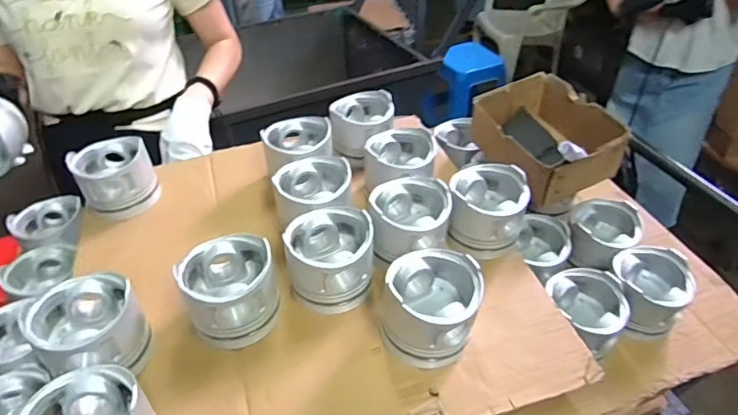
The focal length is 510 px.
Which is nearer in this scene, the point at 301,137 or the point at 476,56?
the point at 301,137

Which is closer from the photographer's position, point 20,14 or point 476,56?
point 20,14

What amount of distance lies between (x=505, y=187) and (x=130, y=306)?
1.622 feet

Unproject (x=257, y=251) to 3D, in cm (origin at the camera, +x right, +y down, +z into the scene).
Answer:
(-13.1, 5.2, 60.8)

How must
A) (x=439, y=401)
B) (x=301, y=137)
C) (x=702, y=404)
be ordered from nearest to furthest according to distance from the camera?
(x=439, y=401) → (x=301, y=137) → (x=702, y=404)

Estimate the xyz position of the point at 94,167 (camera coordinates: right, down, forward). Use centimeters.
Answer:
(-42.1, -6.2, 78.5)

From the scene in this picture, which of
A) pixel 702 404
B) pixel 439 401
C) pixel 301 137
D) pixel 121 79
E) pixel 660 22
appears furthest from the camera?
pixel 702 404

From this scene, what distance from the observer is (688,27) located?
1306 mm

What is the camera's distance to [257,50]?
2425mm

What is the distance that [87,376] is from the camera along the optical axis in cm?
48.0

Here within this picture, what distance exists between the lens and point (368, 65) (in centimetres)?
239.9

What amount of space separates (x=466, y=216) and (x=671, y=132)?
1.24 meters

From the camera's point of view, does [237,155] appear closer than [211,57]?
Yes

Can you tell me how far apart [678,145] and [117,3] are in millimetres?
1606

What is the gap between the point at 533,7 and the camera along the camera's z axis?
8.464ft

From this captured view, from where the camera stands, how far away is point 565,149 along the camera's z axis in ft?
2.28

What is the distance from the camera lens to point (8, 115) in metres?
0.76

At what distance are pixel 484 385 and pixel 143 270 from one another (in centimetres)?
46.0

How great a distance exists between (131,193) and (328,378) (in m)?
0.42

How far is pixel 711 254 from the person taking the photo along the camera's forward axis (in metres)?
1.96

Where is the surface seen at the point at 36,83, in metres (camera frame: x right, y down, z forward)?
(-0.615, -0.230, 0.946)

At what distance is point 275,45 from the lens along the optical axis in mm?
2415

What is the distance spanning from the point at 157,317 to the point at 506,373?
416mm
